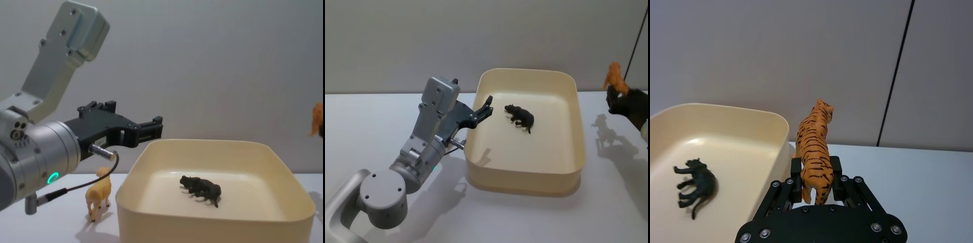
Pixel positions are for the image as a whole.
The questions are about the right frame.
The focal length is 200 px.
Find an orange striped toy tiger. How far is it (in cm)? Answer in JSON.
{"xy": [814, 146], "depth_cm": 16.0}
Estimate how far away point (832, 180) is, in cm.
15.0
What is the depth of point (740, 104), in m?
0.367
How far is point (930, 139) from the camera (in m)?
0.370
